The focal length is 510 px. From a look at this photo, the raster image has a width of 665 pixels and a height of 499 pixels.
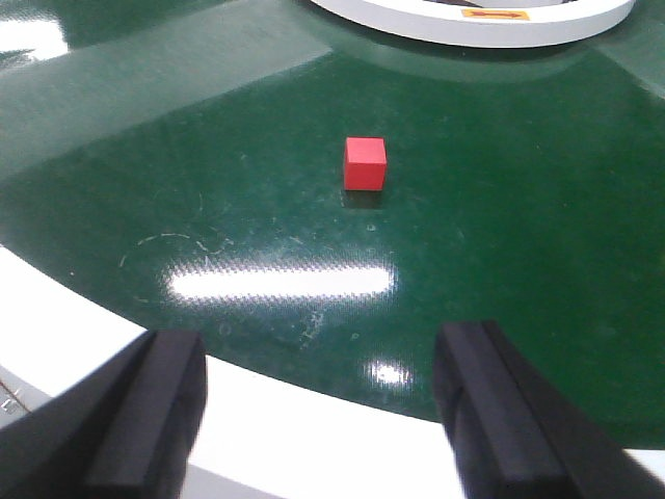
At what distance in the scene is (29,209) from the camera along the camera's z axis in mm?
437

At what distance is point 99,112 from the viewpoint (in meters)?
0.535

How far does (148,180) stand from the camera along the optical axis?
0.469m

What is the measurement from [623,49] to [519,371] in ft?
2.314

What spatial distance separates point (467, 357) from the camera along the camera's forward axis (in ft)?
0.332

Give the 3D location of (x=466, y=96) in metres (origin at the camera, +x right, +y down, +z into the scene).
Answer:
(0.160, -0.148, 0.574)

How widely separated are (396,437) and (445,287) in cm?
14.4

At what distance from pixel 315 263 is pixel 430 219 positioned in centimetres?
11.2

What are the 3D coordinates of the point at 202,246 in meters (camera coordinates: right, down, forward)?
(-0.096, 0.014, 0.417)

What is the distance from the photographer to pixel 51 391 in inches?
11.74

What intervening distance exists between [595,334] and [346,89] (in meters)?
0.350

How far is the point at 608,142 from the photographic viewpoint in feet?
1.735

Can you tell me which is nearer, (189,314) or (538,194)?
(189,314)

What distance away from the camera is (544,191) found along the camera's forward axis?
0.475 meters

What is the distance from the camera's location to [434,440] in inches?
11.26

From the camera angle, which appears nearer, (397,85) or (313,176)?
(313,176)

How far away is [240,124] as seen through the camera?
52.9cm

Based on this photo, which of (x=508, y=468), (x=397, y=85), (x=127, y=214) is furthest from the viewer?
(x=397, y=85)

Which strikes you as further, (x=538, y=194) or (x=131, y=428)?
(x=538, y=194)

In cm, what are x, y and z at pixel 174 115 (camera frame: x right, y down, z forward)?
(-15.3, -11.8, 53.6)

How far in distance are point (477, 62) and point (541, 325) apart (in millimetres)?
363

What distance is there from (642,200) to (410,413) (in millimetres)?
309

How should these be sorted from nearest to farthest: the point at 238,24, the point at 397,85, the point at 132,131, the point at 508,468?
the point at 508,468, the point at 132,131, the point at 397,85, the point at 238,24
